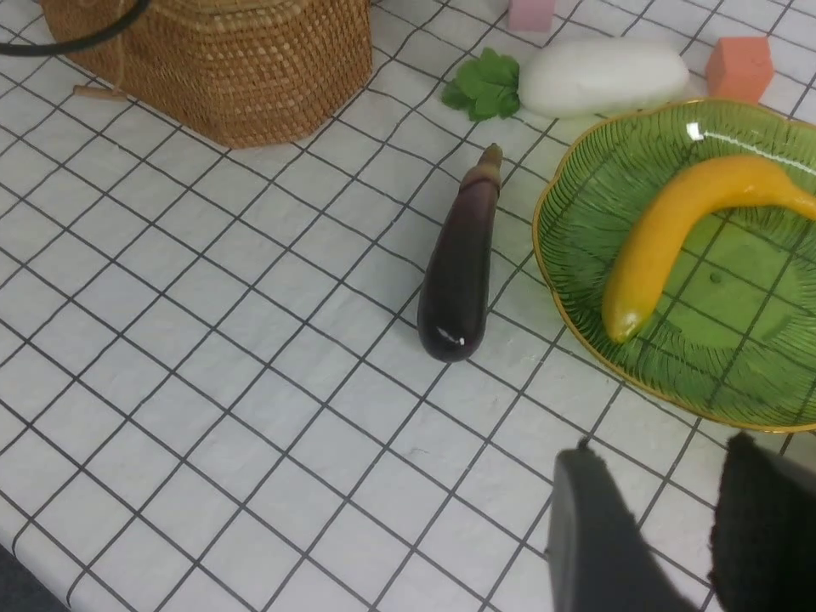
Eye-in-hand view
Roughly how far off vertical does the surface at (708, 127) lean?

About 51 degrees.

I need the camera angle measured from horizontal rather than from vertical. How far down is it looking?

About 58 degrees.

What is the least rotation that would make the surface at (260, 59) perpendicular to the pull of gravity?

About 86 degrees.

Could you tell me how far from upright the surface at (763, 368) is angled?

About 89 degrees.

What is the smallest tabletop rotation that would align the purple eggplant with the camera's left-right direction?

About 82 degrees.

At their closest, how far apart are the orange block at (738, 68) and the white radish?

About 1.0 inches.

